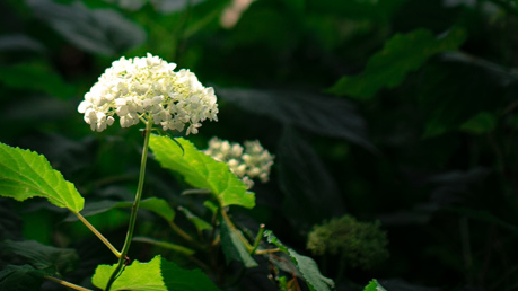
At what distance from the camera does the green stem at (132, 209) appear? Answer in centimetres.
The z-distance from the camera to the green stem at (132, 209) is 136.2 centimetres.

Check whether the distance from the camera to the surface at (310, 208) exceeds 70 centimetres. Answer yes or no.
yes

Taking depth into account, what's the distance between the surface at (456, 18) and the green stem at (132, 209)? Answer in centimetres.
Between the surface at (456, 18) and the green stem at (132, 209), the distance is 48.2 centimetres.

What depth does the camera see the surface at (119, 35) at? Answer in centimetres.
The surface at (119, 35) appears at a camera distance of 168.3 centimetres.

